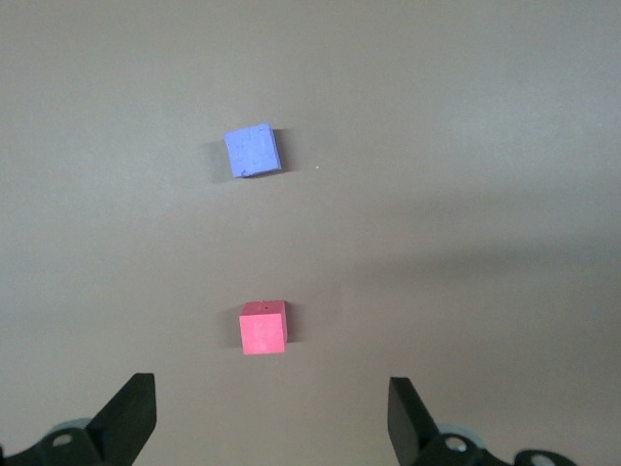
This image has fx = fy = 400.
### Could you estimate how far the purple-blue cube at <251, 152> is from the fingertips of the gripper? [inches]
15.9 in

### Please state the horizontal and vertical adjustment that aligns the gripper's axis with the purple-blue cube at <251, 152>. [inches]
2.0 in to the left, 6.2 in up

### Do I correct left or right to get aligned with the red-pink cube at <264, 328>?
left

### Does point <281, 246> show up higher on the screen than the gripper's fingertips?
yes

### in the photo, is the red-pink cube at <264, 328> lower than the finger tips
no

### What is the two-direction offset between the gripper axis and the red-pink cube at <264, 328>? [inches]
1.5 in to the left, 3.3 in down

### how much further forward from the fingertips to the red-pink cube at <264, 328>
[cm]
38.8 cm

